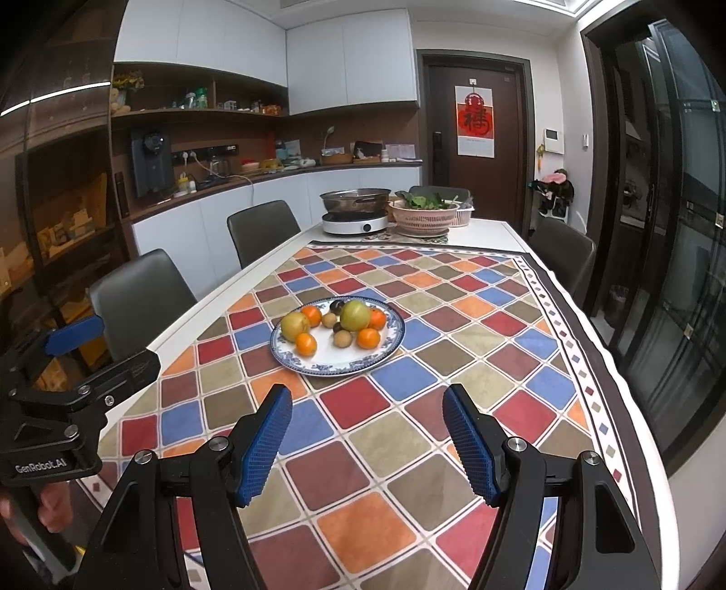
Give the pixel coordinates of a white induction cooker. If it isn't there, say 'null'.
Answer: (x=355, y=221)
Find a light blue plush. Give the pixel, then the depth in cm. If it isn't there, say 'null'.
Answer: null
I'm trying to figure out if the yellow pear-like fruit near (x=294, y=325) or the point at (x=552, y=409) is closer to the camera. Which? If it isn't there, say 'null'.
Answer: the point at (x=552, y=409)
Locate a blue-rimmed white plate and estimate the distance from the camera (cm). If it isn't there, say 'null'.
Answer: (x=386, y=351), 39.7 cm
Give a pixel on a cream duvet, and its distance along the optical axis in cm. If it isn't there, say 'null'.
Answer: null
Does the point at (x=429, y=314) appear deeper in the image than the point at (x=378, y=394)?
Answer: yes
